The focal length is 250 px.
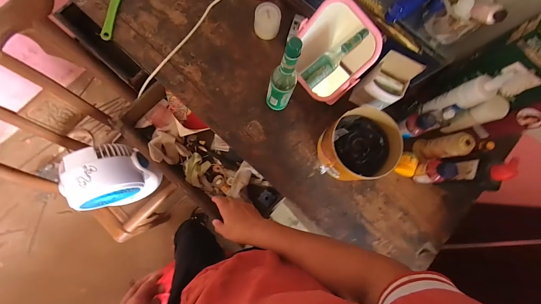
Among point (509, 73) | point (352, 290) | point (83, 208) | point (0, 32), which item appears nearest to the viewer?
point (352, 290)

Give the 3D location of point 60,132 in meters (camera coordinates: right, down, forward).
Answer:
(-0.628, -0.057, 0.747)

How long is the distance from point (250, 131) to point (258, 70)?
0.150 meters

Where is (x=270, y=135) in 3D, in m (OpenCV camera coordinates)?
(0.000, -0.038, 0.568)

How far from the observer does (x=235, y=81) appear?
0.588m

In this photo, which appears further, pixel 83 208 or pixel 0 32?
pixel 83 208

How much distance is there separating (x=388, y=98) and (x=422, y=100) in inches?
7.67

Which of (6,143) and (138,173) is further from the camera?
(6,143)

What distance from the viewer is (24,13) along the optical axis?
517mm

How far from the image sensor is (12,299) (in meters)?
1.321

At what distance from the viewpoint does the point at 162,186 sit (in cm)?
89.1

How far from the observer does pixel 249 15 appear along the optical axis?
0.599 meters

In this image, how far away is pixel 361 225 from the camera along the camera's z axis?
21.78 inches

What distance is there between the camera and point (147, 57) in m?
0.571

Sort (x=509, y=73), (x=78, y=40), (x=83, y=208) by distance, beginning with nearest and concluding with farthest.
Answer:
(x=509, y=73), (x=78, y=40), (x=83, y=208)

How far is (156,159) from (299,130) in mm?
339

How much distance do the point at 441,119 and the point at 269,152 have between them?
364 mm

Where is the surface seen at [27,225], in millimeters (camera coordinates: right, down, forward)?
(-1261, 381, 1294)

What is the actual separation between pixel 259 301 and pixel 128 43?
60.3 centimetres

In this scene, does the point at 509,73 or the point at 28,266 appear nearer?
the point at 509,73

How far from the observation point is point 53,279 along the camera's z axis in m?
1.330

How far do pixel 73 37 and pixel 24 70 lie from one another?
0.451ft

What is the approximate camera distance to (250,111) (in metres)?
0.577
